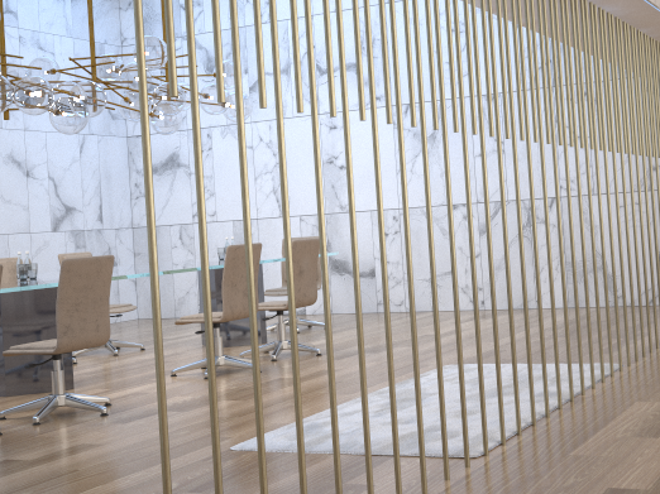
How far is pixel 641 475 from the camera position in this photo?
4539mm

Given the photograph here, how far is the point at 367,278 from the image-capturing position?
13.8 m

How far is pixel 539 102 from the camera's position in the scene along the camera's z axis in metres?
6.14

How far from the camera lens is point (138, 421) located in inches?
265

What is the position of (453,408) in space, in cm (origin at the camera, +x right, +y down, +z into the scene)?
(69, 90, 632)

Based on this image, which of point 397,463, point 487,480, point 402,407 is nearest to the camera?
point 397,463

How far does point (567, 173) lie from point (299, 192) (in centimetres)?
779

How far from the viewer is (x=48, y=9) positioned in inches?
554

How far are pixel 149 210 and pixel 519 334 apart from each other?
762 centimetres

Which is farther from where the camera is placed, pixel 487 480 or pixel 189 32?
pixel 487 480

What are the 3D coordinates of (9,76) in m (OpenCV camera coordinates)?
(-2.42, -1.29, 8.46)

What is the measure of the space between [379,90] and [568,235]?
2903 mm

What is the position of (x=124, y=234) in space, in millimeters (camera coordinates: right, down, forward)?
(-2782, -176, 15224)

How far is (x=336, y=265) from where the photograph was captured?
13951mm

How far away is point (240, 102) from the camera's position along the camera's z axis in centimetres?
339

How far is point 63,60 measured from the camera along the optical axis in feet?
46.9

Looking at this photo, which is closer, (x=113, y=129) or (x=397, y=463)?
(x=397, y=463)

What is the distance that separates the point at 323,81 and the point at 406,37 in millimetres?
9446

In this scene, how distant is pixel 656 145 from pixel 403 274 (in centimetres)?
507

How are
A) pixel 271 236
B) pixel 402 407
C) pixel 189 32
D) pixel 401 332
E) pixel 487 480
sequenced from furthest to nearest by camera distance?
pixel 271 236
pixel 401 332
pixel 402 407
pixel 487 480
pixel 189 32

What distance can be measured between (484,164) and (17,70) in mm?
5114

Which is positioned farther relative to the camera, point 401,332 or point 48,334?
point 401,332

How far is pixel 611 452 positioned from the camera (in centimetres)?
500
